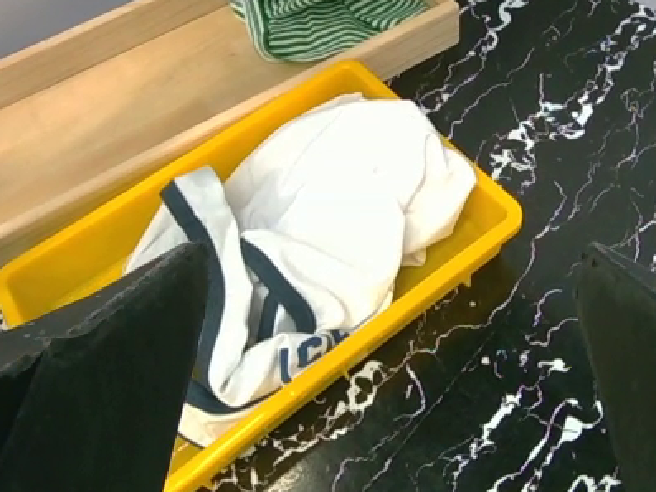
jaw tip to the crumpled white garment seen at <337, 208> distance - 15 inches.
